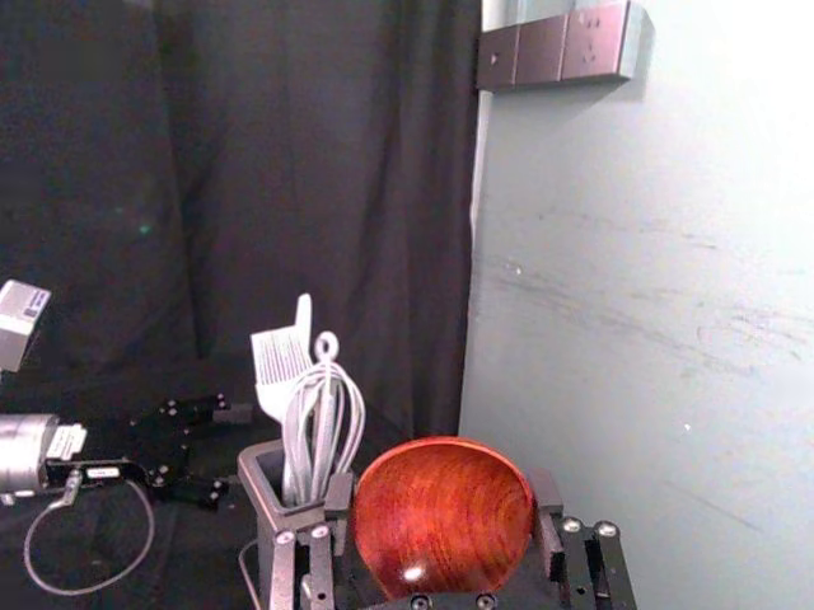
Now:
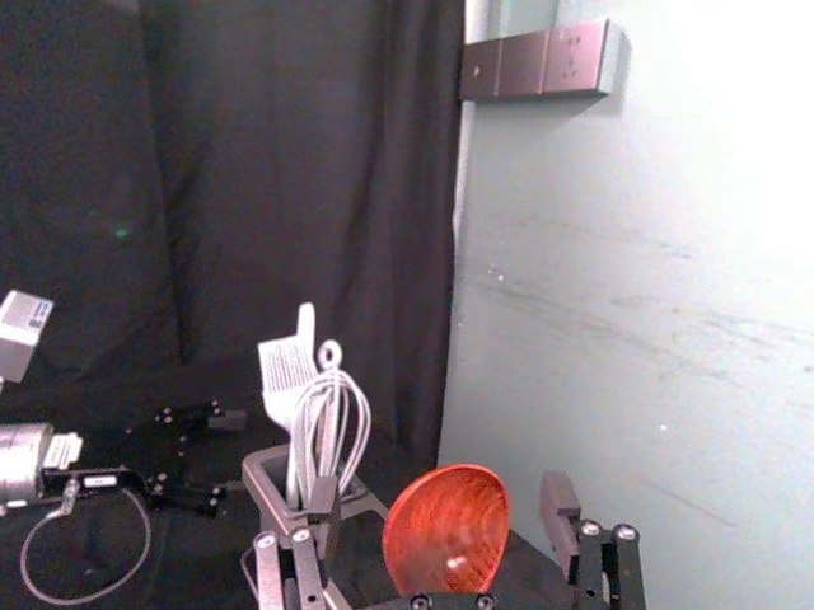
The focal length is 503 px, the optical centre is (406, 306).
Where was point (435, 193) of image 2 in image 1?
[452, 186]
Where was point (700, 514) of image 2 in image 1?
[725, 518]
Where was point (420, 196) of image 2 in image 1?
[436, 189]
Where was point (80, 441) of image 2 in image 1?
[84, 432]
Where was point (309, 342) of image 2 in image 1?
[305, 333]
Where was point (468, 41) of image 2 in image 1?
[485, 28]
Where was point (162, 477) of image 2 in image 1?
[163, 469]
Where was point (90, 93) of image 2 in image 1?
[106, 89]
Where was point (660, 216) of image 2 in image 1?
[684, 206]
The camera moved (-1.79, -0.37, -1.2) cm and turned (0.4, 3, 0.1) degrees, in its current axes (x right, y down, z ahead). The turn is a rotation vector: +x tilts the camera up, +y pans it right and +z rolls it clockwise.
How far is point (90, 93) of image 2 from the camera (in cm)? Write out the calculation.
Match in image 1: (106, 89)
Lens distortion: small
Corrected for the turn = (106, 89) rotated by (-0.4, -3, -0.1) degrees = (70, 87)
Parallax in x = 70 − 90 = -20 px
Pixels from centre = 70 − 406 = -336 px
Depth = (focal length × move right − pixels from centre × move ahead) ÷ parallax = (503 × (-1.79) − (-336) × (-1.2)) ÷ (-20) = (-900.37 − 403.2) ÷ (-20) = -1303.57 ÷ (-20) = 65.2 cm
